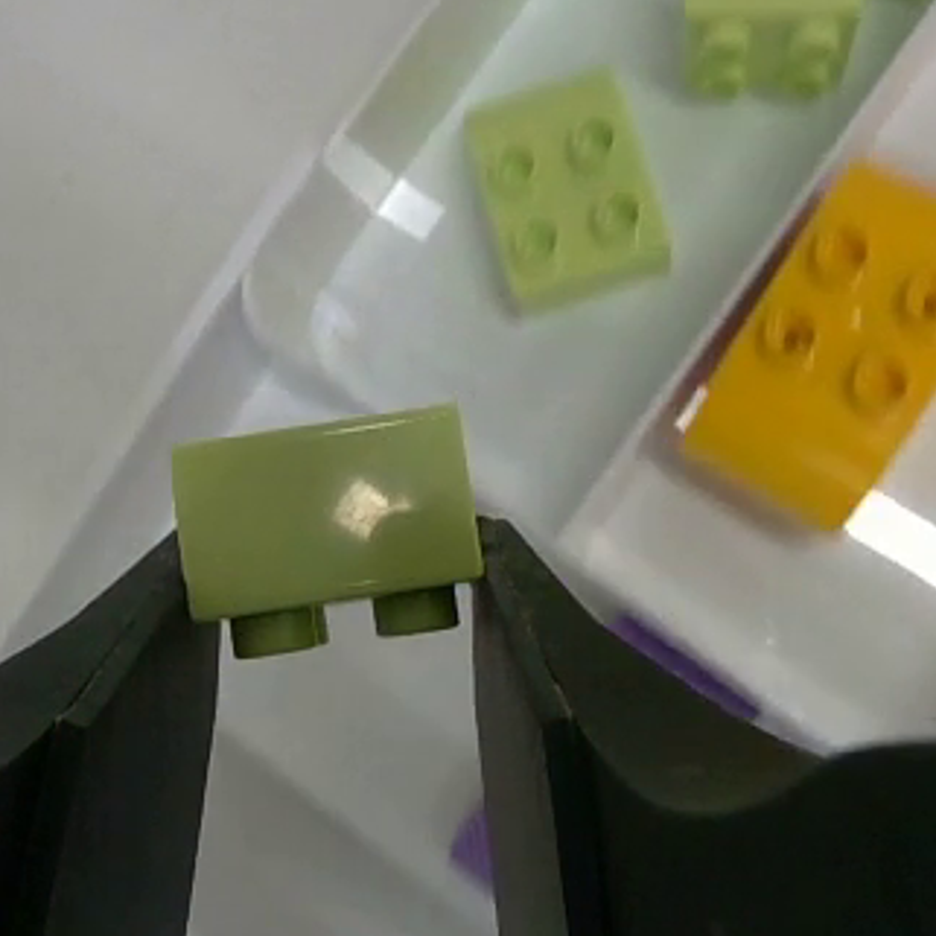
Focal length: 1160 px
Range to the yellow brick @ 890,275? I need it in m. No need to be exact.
Somewhere near 0.19 meters.
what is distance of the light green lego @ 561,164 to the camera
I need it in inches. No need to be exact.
9 inches from the camera.
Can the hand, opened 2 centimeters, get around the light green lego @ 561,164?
No.
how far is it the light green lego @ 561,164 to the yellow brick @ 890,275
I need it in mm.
Straight line: 67 millimeters.
